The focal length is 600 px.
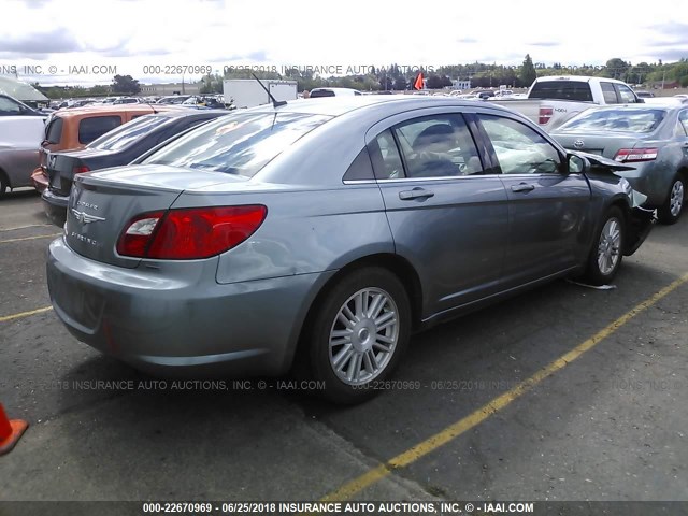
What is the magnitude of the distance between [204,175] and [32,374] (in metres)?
1.71

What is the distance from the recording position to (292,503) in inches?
99.7

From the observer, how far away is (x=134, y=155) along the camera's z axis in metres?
7.00

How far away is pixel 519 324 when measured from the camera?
4520 millimetres

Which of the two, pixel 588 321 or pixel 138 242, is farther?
pixel 588 321

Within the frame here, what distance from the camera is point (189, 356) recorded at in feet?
8.86

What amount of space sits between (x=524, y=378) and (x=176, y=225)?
7.45 feet

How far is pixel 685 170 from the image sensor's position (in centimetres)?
820

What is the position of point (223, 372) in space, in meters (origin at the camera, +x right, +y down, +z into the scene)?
(-0.57, 0.54, 2.80)

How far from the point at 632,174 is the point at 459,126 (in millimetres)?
4606

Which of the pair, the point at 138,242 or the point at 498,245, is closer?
the point at 138,242

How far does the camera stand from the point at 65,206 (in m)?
6.43

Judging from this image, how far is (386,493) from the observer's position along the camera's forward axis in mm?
2596

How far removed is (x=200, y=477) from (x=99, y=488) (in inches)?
16.9

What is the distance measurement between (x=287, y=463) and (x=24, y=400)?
162 cm

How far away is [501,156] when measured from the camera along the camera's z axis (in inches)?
165

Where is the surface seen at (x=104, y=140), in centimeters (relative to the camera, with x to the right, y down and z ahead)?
(-305, -150, 760)

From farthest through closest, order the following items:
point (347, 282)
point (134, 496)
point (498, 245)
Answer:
point (498, 245)
point (347, 282)
point (134, 496)

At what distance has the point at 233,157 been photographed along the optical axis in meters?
3.35

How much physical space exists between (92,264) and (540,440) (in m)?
2.40

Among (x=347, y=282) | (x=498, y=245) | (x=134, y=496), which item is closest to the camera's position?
(x=134, y=496)

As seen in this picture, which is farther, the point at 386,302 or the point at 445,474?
the point at 386,302

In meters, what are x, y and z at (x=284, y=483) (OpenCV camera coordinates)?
(-0.26, 1.00, 2.65)
